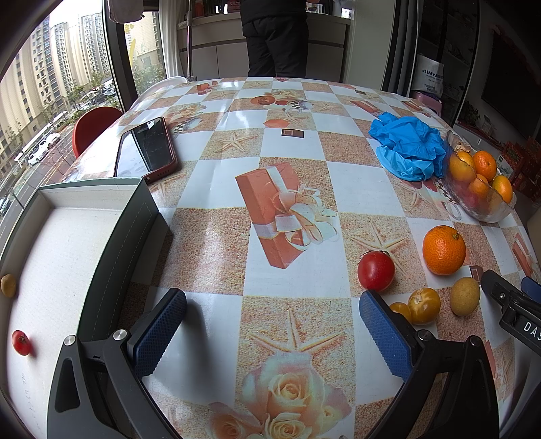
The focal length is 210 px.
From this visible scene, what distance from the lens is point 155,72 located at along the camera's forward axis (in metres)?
2.526

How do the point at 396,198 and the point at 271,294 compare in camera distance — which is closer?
the point at 271,294

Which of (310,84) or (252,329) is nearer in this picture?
(252,329)

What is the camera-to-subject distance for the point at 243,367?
90 millimetres

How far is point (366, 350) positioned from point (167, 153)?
23.7cm

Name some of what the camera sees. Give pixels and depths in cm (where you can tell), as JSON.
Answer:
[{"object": "red case", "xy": [150, 148], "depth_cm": 19.7}, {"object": "yellow tomato", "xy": [424, 305], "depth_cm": 8.9}, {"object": "crumpled blue plastic bag", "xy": [409, 150], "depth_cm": 17.5}, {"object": "red chair", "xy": [92, 126]}, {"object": "small red fruit", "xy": [21, 342]}, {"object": "red tomato", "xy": [375, 271], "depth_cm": 10.4}]

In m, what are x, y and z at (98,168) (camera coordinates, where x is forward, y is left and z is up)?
(0.195, 0.230, 0.083)

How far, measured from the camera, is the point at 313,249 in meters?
0.132

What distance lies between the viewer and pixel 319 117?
0.257 m

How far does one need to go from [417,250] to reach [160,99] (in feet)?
1.681

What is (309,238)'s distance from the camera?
0.137 metres

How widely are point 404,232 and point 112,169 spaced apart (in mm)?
315

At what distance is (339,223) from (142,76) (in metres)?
4.337

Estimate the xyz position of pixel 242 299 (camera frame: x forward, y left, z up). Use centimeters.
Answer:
(11.2, 1.7, -3.8)

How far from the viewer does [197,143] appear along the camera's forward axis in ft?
0.694

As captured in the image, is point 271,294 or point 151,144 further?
point 151,144

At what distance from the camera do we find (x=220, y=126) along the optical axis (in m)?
0.236

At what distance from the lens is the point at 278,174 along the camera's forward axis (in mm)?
175
